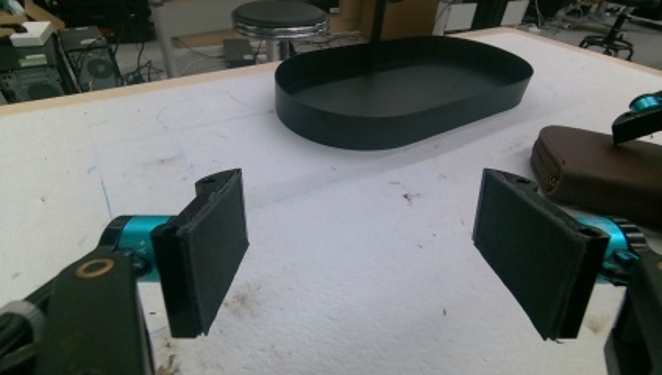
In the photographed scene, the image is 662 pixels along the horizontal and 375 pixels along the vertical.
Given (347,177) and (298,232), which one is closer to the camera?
(298,232)

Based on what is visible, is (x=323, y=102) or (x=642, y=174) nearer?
(x=642, y=174)

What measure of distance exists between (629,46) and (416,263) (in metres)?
3.645

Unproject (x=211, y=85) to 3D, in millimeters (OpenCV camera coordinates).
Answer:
(-127, -109, 359)

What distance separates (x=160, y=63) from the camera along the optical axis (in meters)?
1.868

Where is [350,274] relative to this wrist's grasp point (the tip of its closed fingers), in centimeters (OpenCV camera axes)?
(0.1, 3.9, 7.0)

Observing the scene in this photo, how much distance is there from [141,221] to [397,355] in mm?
123

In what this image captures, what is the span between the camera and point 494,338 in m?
0.159

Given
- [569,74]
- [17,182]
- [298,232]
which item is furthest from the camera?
[569,74]

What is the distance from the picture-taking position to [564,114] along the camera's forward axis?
351 millimetres

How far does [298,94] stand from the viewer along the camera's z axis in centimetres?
34.9

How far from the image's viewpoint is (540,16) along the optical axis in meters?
3.127

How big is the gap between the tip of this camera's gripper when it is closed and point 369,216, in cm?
10.7

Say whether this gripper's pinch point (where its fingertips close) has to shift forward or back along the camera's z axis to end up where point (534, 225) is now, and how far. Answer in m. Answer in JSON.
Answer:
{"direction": "back", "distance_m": 0.033}

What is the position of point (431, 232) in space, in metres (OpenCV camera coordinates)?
(0.062, 0.028, 0.211)

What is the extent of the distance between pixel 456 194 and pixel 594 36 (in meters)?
3.564

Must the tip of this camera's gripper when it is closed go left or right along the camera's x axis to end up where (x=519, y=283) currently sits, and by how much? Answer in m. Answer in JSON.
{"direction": "right", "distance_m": 0.038}

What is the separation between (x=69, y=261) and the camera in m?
0.180

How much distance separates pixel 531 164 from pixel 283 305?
225 mm

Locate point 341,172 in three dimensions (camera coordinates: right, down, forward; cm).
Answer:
(0.7, -1.1, 25.3)

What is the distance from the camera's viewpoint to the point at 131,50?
6.795 ft

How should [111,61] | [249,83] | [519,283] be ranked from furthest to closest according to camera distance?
[111,61] > [249,83] > [519,283]

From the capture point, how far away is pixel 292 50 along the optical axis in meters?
1.135

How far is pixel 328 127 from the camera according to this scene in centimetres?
26.9

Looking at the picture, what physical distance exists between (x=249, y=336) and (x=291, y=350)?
0.021 m

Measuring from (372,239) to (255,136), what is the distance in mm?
141
